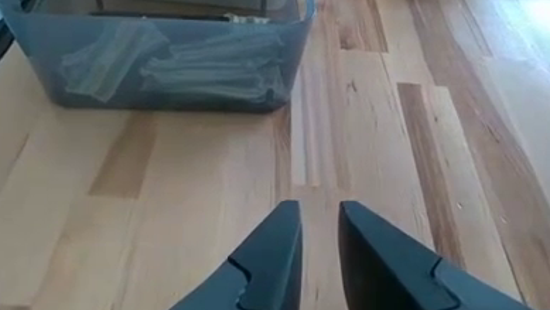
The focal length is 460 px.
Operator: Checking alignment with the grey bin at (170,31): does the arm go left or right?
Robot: left
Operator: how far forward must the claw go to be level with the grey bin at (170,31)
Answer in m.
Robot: roughly 0.195 m
